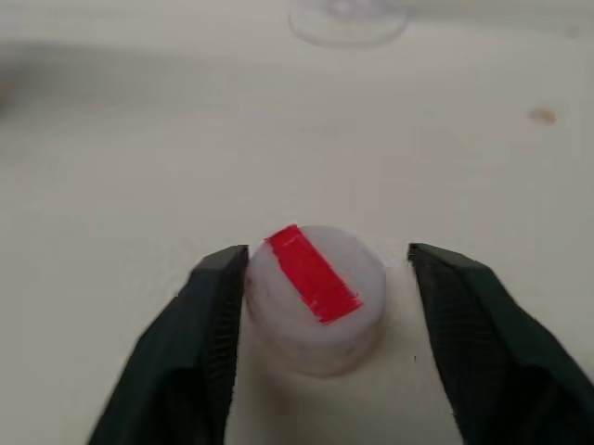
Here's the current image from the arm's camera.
In this image, the depth of the point at (366, 300) is roughly 8.7 cm.
The segment joining the point at (219, 311) and the cap seen at (316, 292) has a length of 2.7 cm.
Out of the point at (316, 386) and the point at (223, 398), closest to the camera is the point at (223, 398).
Relative to the camera, the point at (284, 416) sits at a depth of 9.0 cm.
